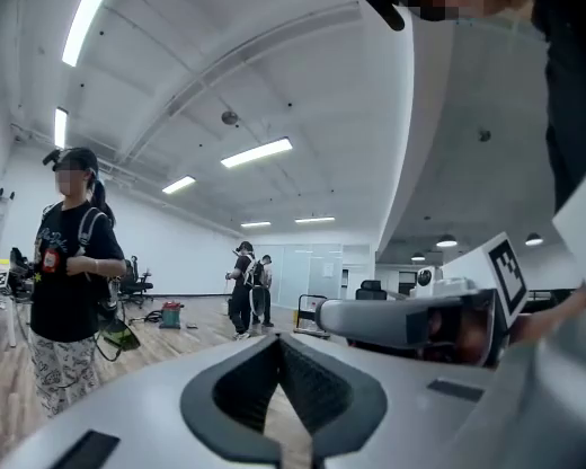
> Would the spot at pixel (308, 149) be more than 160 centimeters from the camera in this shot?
yes
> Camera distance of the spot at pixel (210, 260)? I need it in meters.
It's roughly 5.725 meters from the lens.
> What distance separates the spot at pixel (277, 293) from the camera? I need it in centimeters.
Somewhere near 586.5 centimeters.
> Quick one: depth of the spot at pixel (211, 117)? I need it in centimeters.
Roughly 247.4 centimeters.
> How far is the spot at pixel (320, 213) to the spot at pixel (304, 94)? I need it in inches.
About 164.7 inches apart.
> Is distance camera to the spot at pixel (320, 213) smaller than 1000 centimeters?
yes
